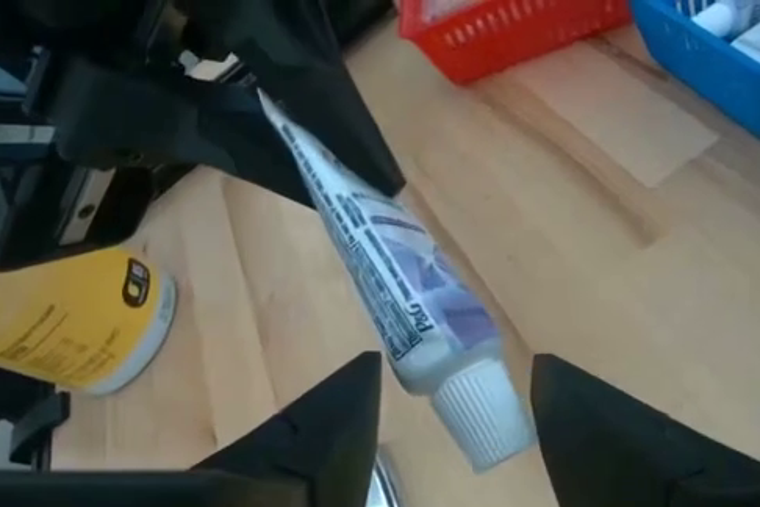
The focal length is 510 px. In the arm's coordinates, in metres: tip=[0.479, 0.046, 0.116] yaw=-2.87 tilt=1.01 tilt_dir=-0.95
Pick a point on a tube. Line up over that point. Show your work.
Tube: pixel (433, 323)
Going straight down, the gripper lands at: (466, 371)
Gap right in the picture ≈ 0.000 m
Gap up in the picture ≈ 0.005 m
Picture right, in the arm's axes = (cos(yaw), sin(yaw)) = (cos(-2.87), sin(-2.87)) = (-0.963, -0.268)
Picture up, in the arm's axes = (-sin(yaw), cos(yaw)) = (0.268, -0.963)
Move = gap right × picture right + gap up × picture up = 0.000 × (-0.963, -0.268) + 0.005 × (0.268, -0.963) = (0.001, -0.005) m
New position = tip + move = (0.479, 0.046) + (0.001, -0.005) = (0.480, 0.041) m
Distance to move = √(0.001² + (-0.005)²) = 0.005 m
Lined up before moving (within 0.02 m)? 0.005 < 0.02, so yes
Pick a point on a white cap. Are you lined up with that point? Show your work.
White cap: pixel (479, 407)
Going straight down, the gripper lands at: (466, 371)
Gap right in the picture ≈ 0.005 m
Gap up in the picture ≈ -0.010 m
Picture right, in the arm's axes = (cos(yaw), sin(yaw)) = (cos(-2.87), sin(-2.87)) = (-0.963, -0.268)
Picture up, in the arm's axes = (-sin(yaw), cos(yaw)) = (0.268, -0.963)
Move = gap right × picture right + gap up × picture up = 0.005 × (-0.963, -0.268) + (-0.010) × (0.268, -0.963) = (-0.007, 0.008) m
New position = tip + move = (0.479, 0.046) + (-0.007, 0.008) = (0.472, 0.054) m
Distance to move = √((-0.007)² + 0.008²) = 0.011 m
Lined up (within 0.02 m)? 0.011 < 0.02, so yes
